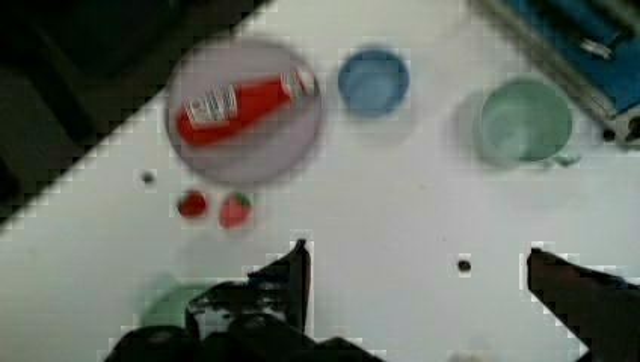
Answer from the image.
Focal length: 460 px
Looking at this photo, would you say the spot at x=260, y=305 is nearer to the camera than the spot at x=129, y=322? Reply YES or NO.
YES
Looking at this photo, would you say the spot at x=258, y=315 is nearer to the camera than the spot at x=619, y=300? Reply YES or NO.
YES
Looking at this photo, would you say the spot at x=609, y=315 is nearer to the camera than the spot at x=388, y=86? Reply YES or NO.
YES
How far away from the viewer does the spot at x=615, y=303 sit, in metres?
Maybe 0.126m.
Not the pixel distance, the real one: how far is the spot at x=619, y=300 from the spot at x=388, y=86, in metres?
Approximately 0.570m.
